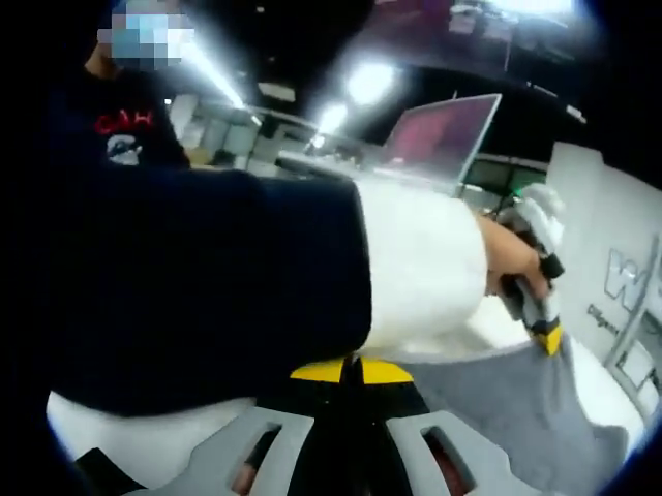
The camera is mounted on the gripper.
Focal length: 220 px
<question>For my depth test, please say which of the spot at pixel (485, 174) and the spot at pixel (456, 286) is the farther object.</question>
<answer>The spot at pixel (485, 174).</answer>
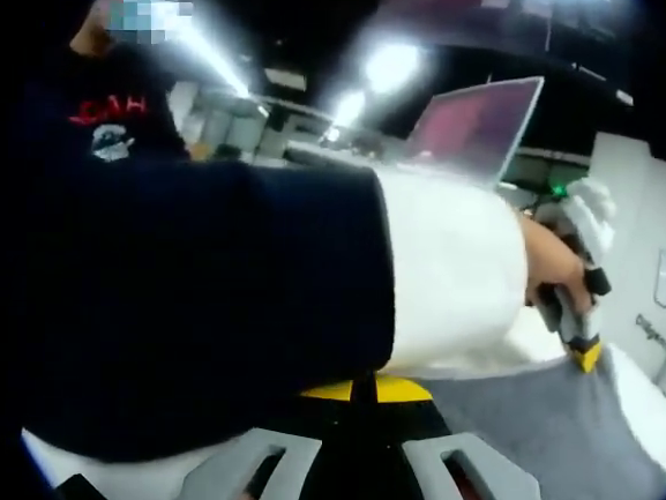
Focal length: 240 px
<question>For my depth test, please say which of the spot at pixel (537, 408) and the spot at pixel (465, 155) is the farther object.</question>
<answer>The spot at pixel (465, 155).</answer>
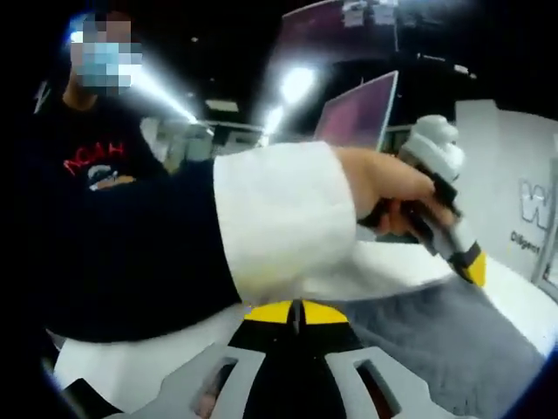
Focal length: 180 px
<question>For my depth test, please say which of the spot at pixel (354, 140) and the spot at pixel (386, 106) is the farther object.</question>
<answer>The spot at pixel (354, 140).</answer>
